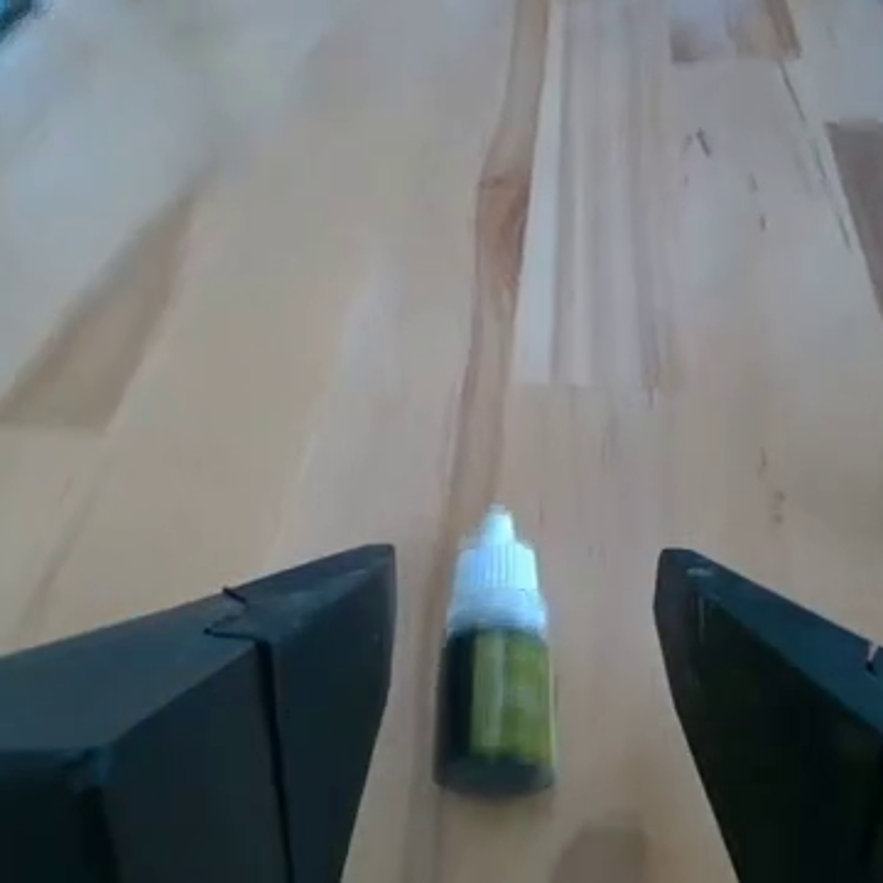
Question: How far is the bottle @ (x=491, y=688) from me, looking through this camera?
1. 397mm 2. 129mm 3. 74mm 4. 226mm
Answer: 2.

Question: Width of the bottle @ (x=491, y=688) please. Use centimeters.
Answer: 1.8cm

